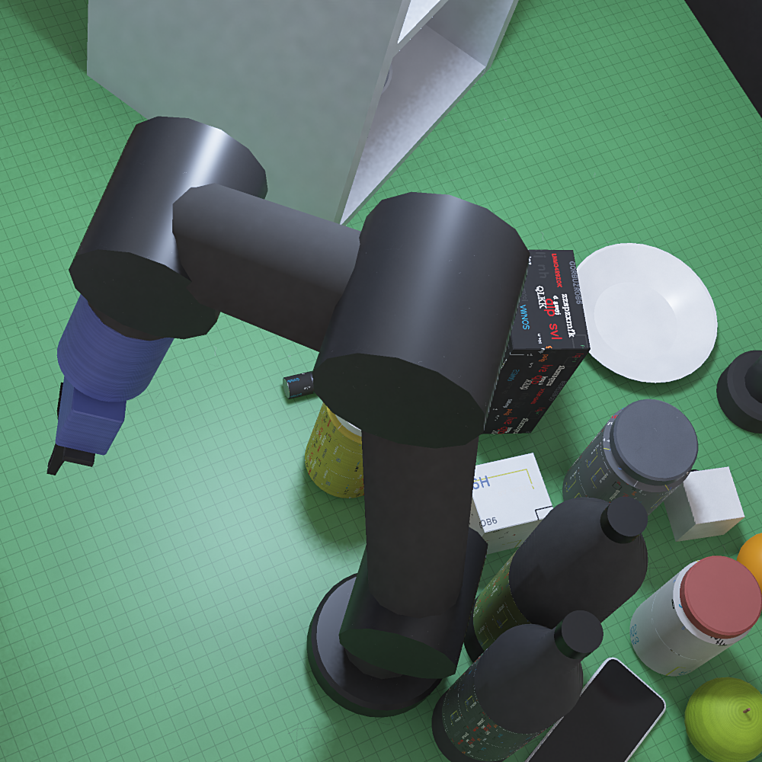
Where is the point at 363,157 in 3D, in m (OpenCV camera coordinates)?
(-0.018, -0.225, 1.482)

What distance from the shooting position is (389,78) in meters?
1.493

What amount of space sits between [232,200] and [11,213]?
0.611 meters

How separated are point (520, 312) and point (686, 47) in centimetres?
56.1

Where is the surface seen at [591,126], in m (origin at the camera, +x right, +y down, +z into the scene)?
(0.226, -0.273, 1.577)

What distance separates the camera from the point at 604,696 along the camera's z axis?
129.9 cm

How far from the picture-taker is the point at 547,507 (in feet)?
4.234

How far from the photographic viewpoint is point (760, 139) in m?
1.614

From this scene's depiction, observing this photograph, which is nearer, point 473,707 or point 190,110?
point 473,707

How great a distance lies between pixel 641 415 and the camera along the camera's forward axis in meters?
1.270

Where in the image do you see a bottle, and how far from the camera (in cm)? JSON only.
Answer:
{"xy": [515, 689], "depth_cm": 107.8}

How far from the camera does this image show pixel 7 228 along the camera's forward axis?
1392 millimetres

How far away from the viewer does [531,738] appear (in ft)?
3.786

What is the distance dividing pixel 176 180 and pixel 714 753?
0.712 meters

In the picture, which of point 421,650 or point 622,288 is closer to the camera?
point 421,650

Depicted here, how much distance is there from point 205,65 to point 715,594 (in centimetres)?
65.0

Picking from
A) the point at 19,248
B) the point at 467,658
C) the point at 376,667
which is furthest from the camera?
the point at 19,248

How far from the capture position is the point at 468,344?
0.738 metres
